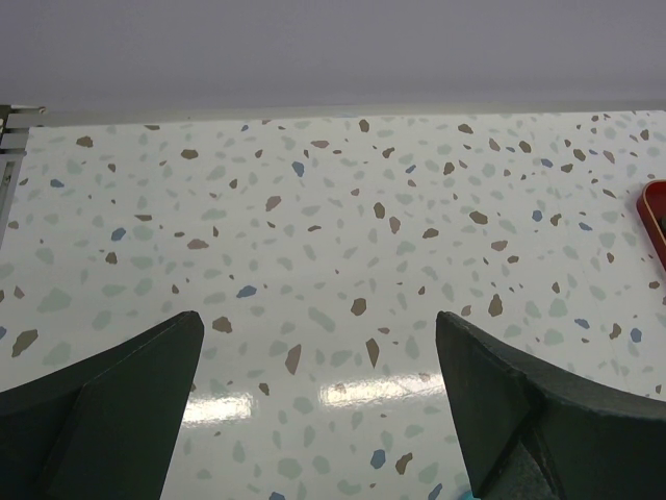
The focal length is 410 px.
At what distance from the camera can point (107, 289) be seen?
1.249 ft

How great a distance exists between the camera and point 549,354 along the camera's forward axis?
0.394 meters

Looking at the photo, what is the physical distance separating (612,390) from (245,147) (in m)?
0.443

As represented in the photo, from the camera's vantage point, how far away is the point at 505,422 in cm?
8.8

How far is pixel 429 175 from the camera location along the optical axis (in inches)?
18.53

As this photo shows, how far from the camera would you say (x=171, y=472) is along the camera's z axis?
324 mm

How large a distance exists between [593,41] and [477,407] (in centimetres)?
55.2

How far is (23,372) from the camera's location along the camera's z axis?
0.344 meters

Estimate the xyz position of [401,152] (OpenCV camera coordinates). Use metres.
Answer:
(0.073, -0.120, 0.481)

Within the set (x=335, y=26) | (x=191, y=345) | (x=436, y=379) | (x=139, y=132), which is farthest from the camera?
(x=139, y=132)

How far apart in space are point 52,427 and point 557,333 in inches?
17.00

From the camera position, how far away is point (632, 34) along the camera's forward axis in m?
0.482

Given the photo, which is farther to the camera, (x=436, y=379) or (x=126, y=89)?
(x=126, y=89)

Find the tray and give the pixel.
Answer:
(656, 223)

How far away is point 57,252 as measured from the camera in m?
0.391

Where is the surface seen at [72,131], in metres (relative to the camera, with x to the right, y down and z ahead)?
(-0.301, -0.137, 0.452)

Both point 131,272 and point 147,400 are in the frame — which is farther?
point 131,272

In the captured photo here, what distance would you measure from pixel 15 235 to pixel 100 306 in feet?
0.392
